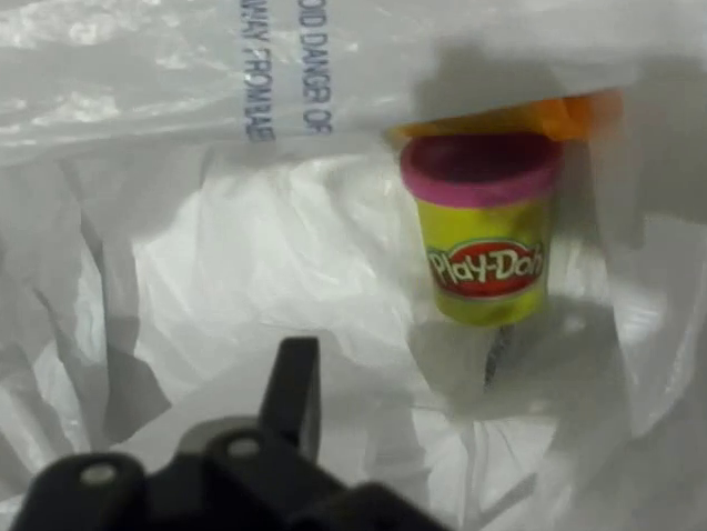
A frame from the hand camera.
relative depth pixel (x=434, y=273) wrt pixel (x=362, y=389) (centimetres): -5.9
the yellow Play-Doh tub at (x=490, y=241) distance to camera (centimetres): 24.4
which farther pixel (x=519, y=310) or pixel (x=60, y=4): pixel (x=519, y=310)
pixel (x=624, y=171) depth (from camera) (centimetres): 25.2
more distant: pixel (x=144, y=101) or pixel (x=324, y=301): pixel (x=324, y=301)
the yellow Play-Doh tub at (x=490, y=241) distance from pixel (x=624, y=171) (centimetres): 5.0
